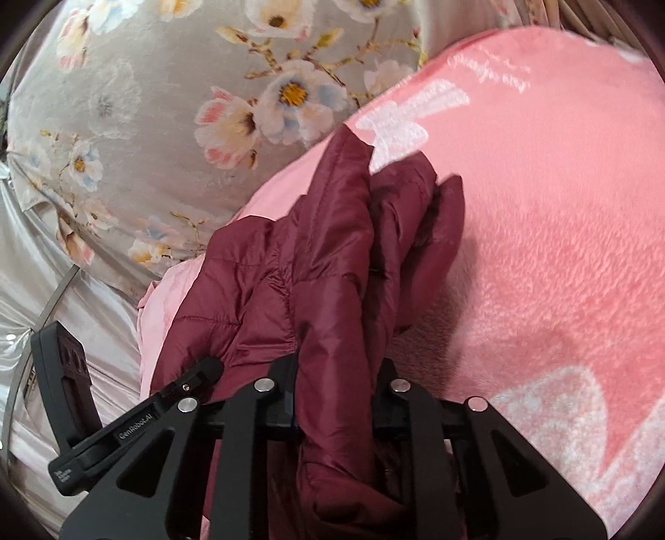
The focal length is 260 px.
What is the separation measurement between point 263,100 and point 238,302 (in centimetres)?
49.9

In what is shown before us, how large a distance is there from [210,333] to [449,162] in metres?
0.294

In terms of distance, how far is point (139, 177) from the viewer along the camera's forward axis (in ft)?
1.659

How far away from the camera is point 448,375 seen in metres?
0.137

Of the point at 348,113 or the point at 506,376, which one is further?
the point at 348,113

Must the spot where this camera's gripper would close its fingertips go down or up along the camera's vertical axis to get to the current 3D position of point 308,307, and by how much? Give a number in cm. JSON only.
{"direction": "up", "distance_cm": 2.2}

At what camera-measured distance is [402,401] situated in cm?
7.2

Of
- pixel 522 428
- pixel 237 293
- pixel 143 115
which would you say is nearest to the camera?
pixel 522 428

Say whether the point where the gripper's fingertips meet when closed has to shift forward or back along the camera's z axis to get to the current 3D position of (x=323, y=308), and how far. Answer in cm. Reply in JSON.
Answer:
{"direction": "back", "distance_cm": 4.1}

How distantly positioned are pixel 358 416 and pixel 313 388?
0.017 meters

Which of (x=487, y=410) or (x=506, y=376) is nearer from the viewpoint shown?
(x=487, y=410)

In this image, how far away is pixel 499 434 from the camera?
51mm

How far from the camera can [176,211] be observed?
0.631 meters

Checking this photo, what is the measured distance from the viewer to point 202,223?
694 millimetres

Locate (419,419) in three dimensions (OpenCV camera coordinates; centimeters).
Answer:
(2.5, 4.3, 6.1)

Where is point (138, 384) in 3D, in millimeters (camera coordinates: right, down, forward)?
(-668, 395, 625)

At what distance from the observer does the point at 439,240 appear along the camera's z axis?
0.123m

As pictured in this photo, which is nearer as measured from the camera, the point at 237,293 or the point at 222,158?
the point at 237,293

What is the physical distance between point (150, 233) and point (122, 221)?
0.111 metres

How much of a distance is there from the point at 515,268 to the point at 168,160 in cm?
69.6

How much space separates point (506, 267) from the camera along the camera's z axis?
148 mm

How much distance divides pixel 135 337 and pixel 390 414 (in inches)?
39.32

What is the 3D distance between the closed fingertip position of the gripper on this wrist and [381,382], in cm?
4.8

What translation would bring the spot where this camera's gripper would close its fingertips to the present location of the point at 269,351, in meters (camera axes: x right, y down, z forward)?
(-0.036, 0.008, 0.003)

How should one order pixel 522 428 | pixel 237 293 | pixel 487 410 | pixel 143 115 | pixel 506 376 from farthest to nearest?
pixel 143 115 > pixel 237 293 > pixel 506 376 > pixel 522 428 > pixel 487 410

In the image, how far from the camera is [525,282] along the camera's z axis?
0.132 metres

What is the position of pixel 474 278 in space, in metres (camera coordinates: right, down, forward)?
(0.102, 0.006, 0.163)
